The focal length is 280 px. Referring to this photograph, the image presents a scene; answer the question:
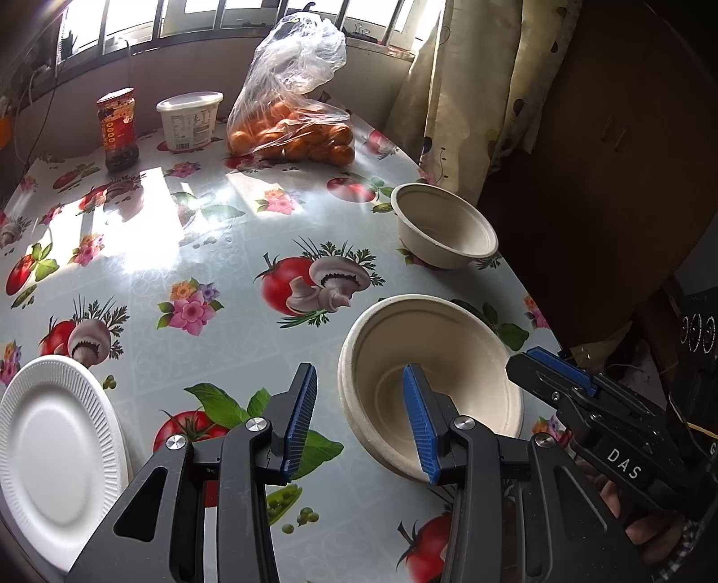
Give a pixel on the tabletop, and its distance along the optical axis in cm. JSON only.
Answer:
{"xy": [215, 269], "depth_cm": 22.7}

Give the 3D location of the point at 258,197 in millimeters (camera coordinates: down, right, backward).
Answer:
(-126, -120, -305)

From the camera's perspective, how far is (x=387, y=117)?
65.6cm

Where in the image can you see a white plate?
(56, 449)

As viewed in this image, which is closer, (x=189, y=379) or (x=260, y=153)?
(x=189, y=379)

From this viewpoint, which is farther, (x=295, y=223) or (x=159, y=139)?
(x=159, y=139)

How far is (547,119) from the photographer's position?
0.614m

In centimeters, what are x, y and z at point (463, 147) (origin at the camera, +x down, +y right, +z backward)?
(-31.8, 22.1, -47.8)

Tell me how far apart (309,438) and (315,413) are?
0.019m

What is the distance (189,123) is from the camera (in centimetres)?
30.8

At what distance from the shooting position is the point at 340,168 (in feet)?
1.301

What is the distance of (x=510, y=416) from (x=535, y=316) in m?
0.200

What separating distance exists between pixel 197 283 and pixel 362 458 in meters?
0.196

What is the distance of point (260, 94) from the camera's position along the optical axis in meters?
0.307

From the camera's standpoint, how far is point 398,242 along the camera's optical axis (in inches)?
12.29

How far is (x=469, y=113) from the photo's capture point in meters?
0.428

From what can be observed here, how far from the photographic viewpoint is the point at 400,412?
18.0cm

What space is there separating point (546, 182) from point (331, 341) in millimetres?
930

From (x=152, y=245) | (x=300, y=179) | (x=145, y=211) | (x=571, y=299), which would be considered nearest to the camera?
(x=152, y=245)
